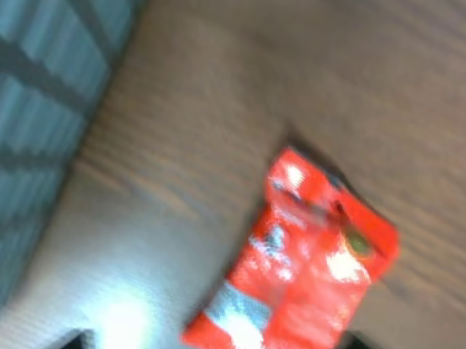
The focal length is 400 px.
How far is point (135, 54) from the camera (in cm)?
30.3
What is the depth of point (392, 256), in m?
0.30
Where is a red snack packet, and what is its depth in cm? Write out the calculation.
Pixel: (320, 248)
Opposite edges: (243, 248), (354, 312)
Apparent size = √((354 - 243)² + (312 - 248)²) = 128 px
True size ≈ 9.2 cm
Distance = focal length × true size / apparent size = 400 × 9.2 / 128 = 28.7 cm
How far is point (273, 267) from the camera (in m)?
0.28
